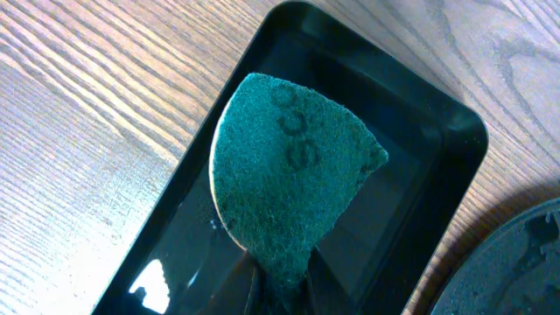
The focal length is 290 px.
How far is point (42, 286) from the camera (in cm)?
20.9
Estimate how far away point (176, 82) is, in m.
0.22
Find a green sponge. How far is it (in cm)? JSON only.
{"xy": [296, 152], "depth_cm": 8.4}
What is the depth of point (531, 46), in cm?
25.9
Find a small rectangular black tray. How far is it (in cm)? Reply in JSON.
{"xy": [306, 49], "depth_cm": 22.8}
